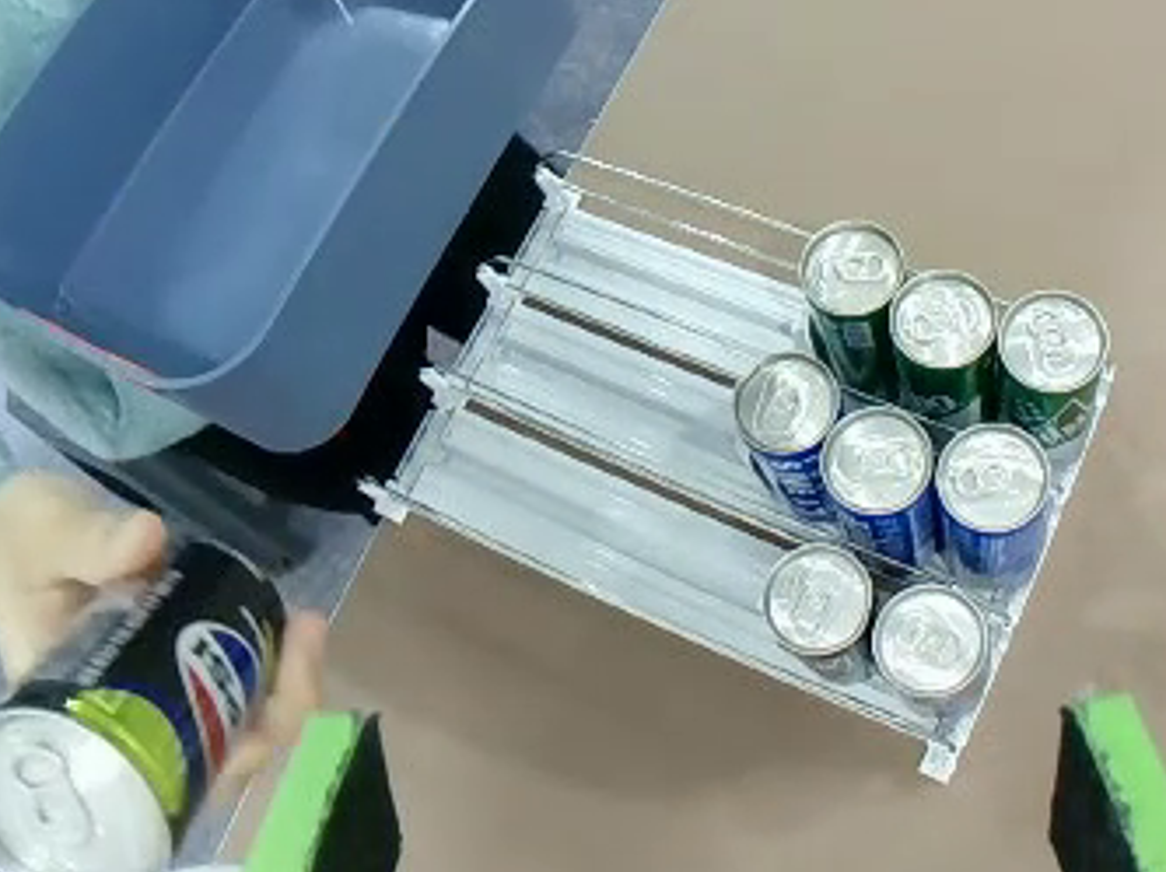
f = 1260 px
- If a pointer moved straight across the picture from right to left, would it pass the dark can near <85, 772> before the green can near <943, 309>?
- no
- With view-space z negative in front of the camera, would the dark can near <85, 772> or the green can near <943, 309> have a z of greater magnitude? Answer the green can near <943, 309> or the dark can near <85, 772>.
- the green can
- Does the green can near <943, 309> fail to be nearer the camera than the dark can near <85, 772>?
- yes
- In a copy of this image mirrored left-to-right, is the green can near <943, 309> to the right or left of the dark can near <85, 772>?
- left
